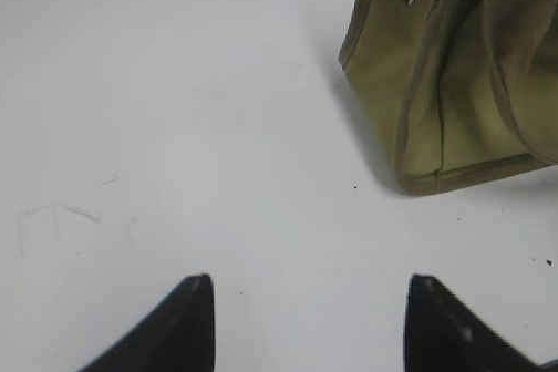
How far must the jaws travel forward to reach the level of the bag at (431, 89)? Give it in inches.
Close to 11 in.
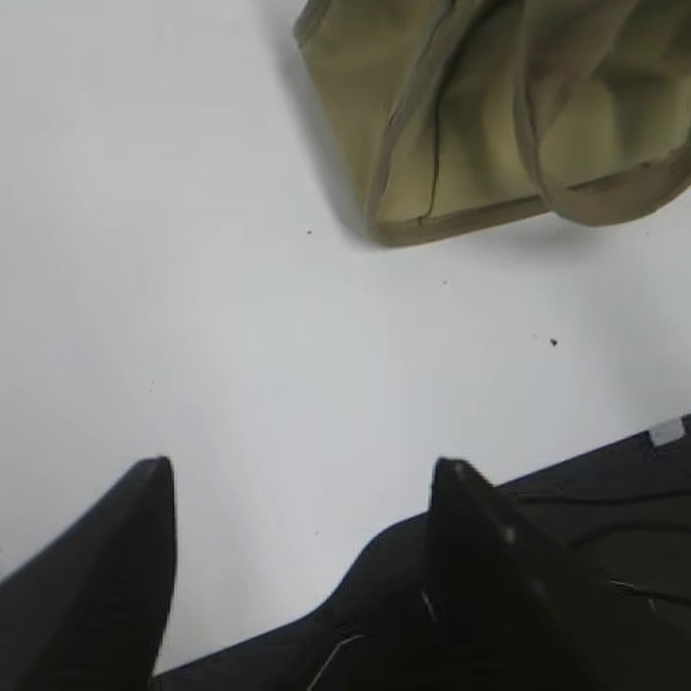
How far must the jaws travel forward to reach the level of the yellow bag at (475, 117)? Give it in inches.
Close to 11 in.
